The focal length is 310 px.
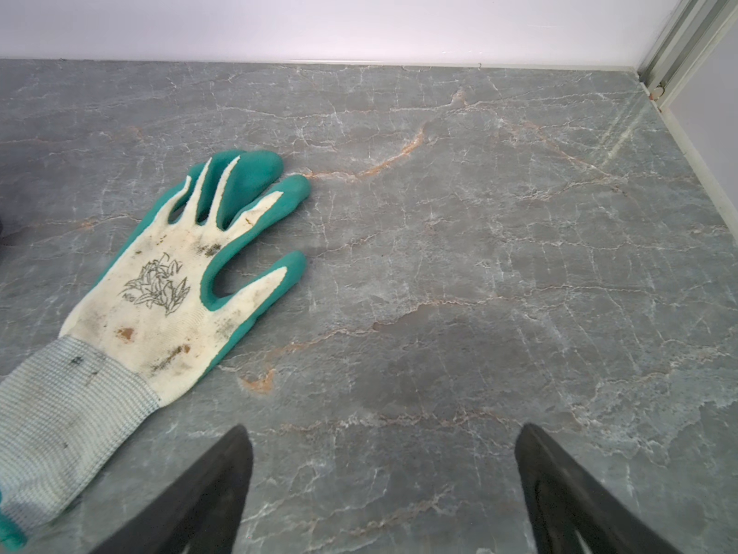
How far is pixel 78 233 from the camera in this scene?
23.2cm

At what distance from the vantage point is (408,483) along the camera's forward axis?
150 millimetres

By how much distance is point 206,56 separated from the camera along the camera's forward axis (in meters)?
0.343

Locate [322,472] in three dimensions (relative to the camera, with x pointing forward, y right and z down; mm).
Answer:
(154, -22, 88)

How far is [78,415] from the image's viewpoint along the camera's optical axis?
0.162 meters

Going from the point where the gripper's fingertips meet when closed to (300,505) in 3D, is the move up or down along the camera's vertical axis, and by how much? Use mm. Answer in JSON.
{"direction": "down", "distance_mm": 50}

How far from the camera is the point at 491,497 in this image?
0.477 feet

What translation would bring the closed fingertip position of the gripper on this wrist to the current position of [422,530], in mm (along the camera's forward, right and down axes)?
(45, 20, 58)

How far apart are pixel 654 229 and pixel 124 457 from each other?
34.4 cm

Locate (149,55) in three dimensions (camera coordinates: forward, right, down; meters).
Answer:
(0.347, -0.241, -0.228)

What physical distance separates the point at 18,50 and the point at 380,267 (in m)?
0.477

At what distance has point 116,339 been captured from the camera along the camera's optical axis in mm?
177

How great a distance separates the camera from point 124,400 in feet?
0.532

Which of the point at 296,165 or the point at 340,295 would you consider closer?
the point at 340,295

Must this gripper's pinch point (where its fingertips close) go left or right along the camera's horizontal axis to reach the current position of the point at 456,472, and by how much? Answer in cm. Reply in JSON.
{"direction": "right", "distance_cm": 3.8}

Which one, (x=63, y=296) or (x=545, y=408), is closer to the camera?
(x=545, y=408)

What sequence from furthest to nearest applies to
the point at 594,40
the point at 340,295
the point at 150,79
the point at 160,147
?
the point at 150,79 > the point at 594,40 > the point at 160,147 > the point at 340,295

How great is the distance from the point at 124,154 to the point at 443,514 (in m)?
0.339

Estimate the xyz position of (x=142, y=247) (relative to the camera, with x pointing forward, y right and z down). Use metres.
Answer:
(0.205, -0.145, -0.018)

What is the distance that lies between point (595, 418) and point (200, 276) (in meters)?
0.230

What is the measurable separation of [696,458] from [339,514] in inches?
6.87

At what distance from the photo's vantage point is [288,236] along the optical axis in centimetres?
22.0

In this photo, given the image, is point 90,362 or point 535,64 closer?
point 90,362

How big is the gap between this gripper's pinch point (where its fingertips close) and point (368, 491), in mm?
71

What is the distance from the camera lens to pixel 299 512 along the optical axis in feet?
0.483

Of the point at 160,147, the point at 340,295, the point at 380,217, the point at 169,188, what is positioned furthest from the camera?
the point at 160,147

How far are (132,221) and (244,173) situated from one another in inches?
3.68
